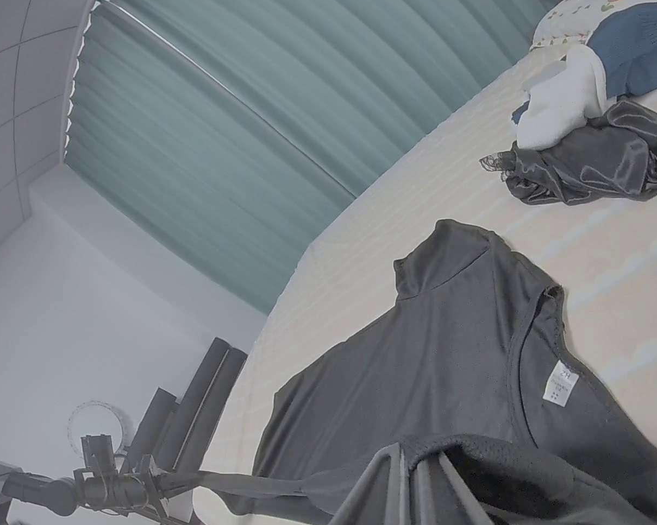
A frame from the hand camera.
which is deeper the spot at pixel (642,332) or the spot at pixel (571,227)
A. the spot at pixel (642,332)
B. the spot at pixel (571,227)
B
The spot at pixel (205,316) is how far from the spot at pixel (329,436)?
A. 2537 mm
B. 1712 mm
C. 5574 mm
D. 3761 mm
A
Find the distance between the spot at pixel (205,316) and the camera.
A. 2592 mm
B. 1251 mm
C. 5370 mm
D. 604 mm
A
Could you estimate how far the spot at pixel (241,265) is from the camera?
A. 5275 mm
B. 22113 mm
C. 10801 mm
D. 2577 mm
D
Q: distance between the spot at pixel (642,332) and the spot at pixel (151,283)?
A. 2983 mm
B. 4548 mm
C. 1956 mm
A
